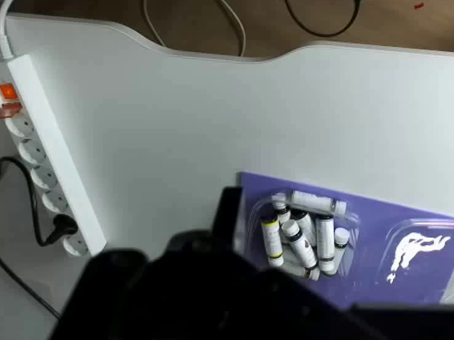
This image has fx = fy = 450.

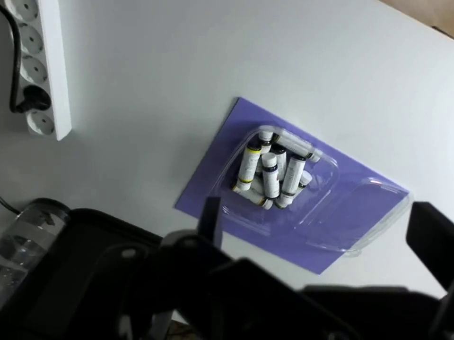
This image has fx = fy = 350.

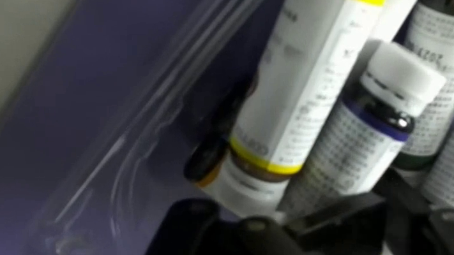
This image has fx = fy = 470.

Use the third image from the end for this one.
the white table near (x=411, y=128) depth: 0.543 m
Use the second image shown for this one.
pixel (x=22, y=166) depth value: 0.654 m
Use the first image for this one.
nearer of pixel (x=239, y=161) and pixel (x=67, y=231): pixel (x=239, y=161)
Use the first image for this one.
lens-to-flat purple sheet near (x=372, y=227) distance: 0.626 m
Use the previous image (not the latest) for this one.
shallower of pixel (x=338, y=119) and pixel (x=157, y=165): pixel (x=338, y=119)
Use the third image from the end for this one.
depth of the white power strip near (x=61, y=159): 0.697 m
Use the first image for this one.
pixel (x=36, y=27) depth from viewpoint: 0.613 m
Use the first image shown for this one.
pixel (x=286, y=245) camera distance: 0.653 m
